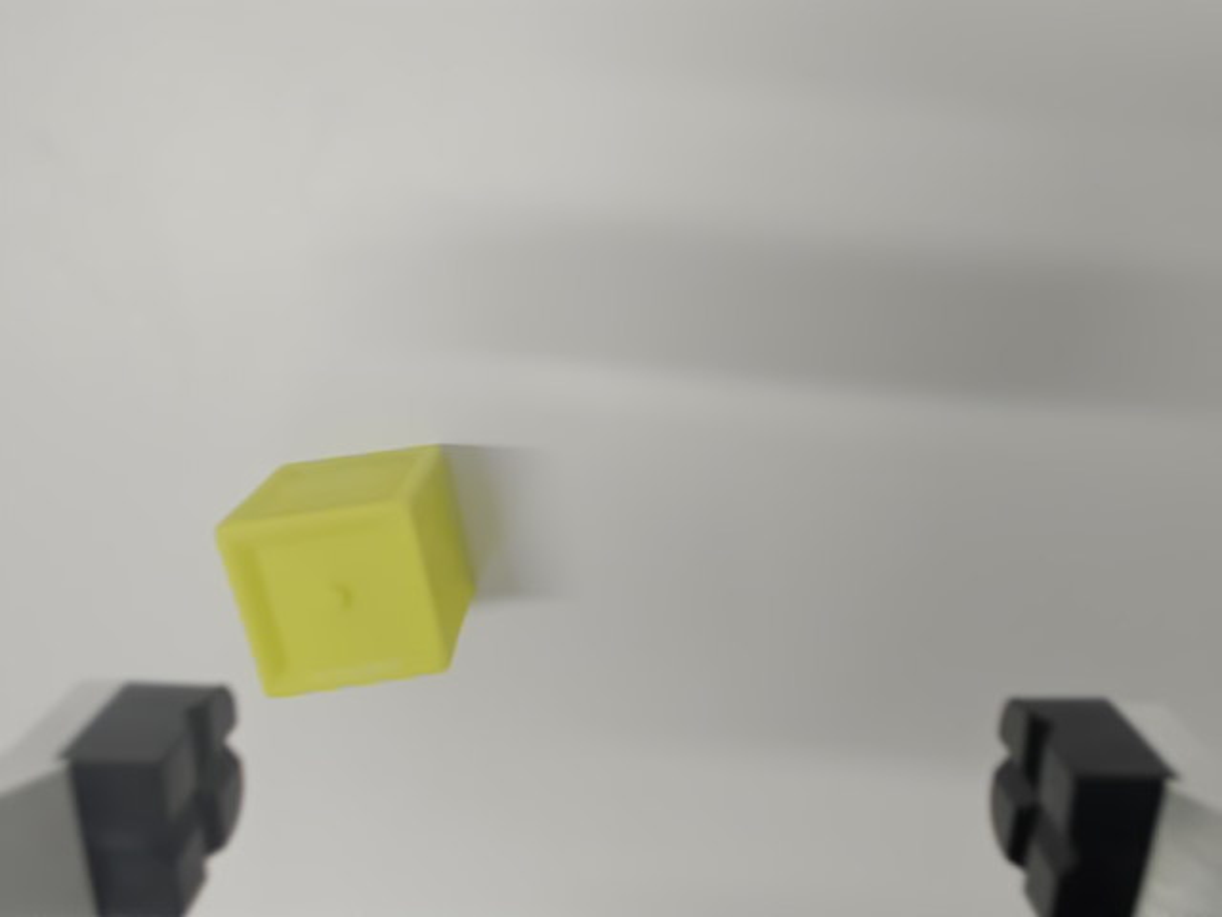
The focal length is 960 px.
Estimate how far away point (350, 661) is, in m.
0.28
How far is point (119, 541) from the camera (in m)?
0.32
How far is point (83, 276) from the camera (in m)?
0.30
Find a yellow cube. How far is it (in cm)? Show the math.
Location: (346, 554)
Edge pixels: (233, 589), (465, 552)
Size in the image = sqrt((465 - 233)^2 + (589 - 552)^2) = 235 px
True size ≈ 7.1 cm
Depth = focal length * true size / size in the image = 960 * 7.1 / 235 = 29.0 cm
